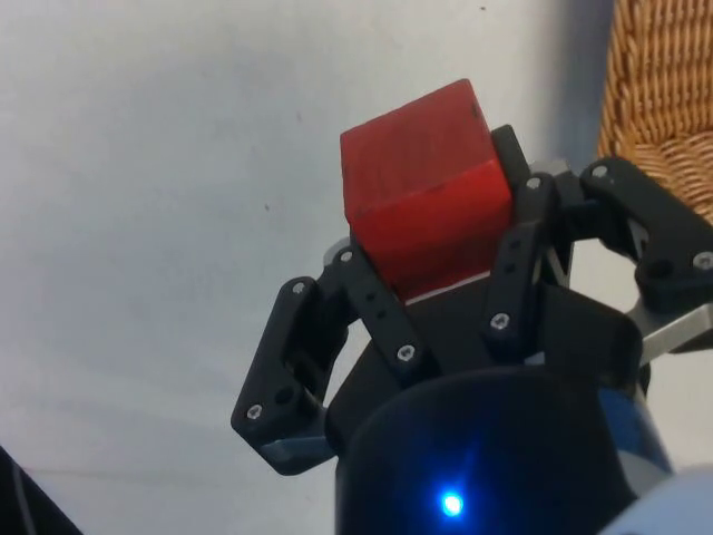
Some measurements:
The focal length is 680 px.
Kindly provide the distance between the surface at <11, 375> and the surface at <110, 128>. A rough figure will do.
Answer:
About 250mm apart.
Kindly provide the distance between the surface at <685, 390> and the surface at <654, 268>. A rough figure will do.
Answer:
About 543mm apart.
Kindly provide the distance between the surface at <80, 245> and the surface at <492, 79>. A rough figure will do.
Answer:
About 290mm apart.
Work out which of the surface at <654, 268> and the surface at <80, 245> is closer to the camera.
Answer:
That would be the surface at <654, 268>.
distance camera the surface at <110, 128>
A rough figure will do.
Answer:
Its depth is about 405mm.
